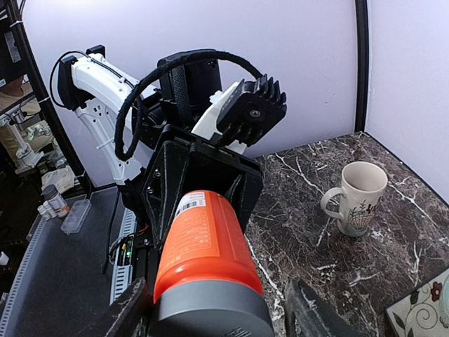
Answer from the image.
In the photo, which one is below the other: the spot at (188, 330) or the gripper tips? the spot at (188, 330)
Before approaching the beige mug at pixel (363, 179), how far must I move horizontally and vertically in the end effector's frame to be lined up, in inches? 11.5 to the right and 4.5 down
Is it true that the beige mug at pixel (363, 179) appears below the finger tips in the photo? no
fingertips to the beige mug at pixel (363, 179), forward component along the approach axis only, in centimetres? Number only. 31.2
